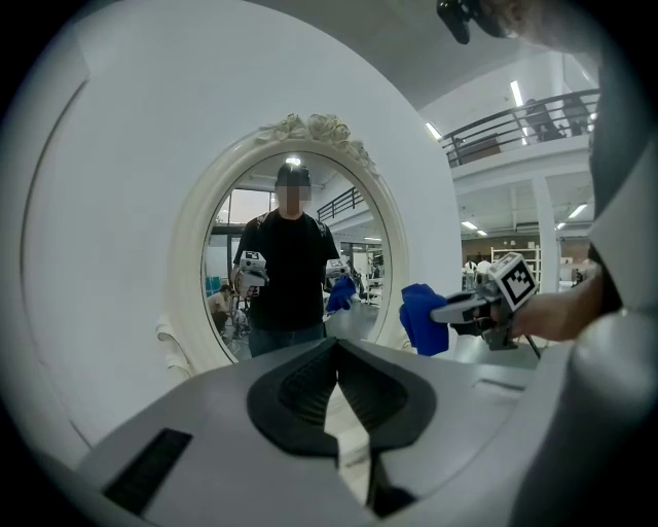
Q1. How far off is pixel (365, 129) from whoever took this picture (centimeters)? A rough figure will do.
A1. 38 cm

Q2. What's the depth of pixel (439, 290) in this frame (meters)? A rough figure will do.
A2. 0.62 m

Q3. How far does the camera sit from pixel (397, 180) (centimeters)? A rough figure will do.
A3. 44 cm

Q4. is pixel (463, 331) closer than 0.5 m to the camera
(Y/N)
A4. Y

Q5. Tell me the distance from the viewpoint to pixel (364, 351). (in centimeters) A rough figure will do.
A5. 9 cm

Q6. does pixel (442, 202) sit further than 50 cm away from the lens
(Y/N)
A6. Y

